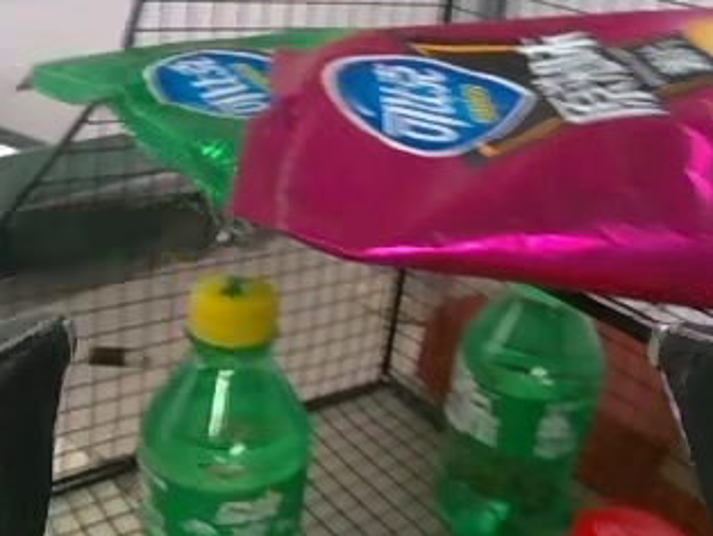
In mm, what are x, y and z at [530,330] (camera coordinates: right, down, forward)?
(72, 26, 373)

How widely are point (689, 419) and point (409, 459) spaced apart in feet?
1.257

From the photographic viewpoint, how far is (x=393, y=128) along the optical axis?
0.188m

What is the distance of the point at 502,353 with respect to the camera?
14.71 inches

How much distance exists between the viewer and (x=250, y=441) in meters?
0.306

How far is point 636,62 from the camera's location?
21.2cm

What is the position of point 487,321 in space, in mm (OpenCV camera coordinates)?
(55, 23, 381)

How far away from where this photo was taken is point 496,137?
0.606 feet

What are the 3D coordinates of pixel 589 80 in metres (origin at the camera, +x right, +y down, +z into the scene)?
(0.053, -0.043, 0.204)

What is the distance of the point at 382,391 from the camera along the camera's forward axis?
52.1 cm

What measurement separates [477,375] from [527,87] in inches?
7.66

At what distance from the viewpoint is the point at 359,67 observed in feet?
0.688

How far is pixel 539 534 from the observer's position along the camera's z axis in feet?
1.364

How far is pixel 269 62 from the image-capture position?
0.273m
